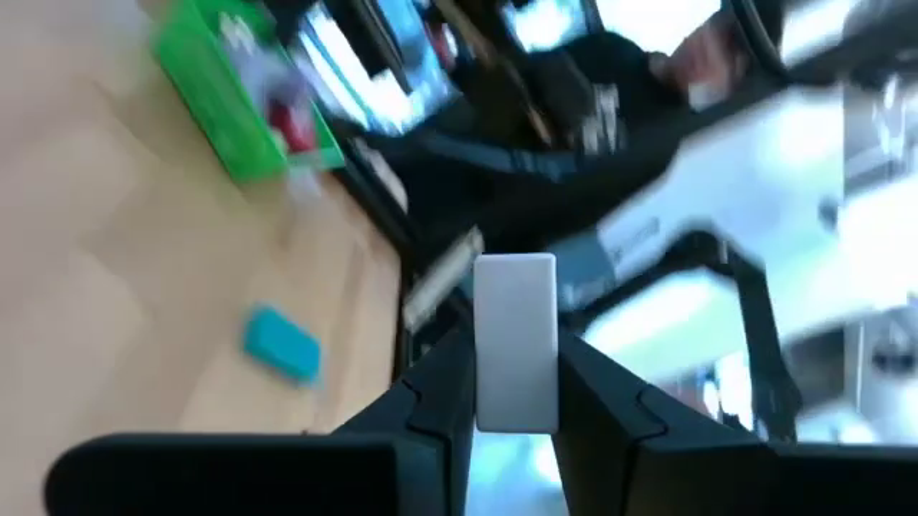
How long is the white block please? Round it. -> 3 cm
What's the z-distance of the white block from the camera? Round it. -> 9 cm
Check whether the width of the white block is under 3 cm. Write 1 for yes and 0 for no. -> 1
